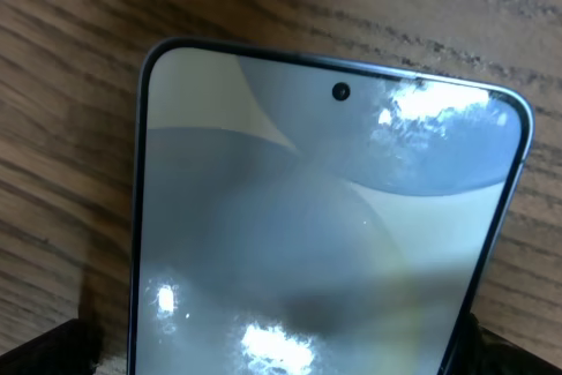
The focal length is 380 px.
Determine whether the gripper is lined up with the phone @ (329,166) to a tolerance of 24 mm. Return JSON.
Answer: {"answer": false}
